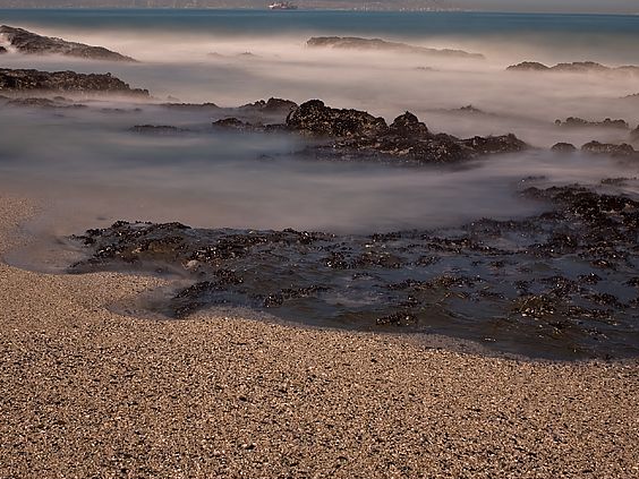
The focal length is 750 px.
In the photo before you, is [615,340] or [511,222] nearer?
[615,340]

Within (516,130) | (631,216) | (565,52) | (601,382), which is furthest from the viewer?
(565,52)

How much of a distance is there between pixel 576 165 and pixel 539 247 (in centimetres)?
441

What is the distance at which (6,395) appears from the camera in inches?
142

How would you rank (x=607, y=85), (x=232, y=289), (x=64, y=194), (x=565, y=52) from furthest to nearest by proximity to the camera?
(x=565, y=52) > (x=607, y=85) > (x=64, y=194) > (x=232, y=289)

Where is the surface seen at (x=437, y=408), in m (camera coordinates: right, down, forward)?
(0.57, 0.82, 3.71)

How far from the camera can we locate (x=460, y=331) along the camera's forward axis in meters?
4.81

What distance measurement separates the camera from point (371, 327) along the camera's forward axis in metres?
4.79

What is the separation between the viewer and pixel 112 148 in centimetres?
1158

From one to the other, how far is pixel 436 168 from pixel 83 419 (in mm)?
7527

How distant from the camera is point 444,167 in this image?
10282mm

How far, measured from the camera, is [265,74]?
85.7 ft

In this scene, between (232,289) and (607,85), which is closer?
(232,289)

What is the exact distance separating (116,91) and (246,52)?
2018 cm

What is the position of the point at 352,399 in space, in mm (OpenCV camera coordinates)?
(163, 787, 3758)

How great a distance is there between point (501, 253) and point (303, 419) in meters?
3.40

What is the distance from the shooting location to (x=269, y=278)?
5591 millimetres

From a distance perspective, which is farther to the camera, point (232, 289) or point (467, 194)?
point (467, 194)

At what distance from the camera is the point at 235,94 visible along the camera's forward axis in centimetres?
2085

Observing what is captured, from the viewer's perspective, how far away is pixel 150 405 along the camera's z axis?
3.57 metres

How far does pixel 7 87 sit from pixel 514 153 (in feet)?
38.7

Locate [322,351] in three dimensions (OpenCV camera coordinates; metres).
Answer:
(0.01, 0.64, 4.35)

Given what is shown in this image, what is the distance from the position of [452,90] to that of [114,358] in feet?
63.1
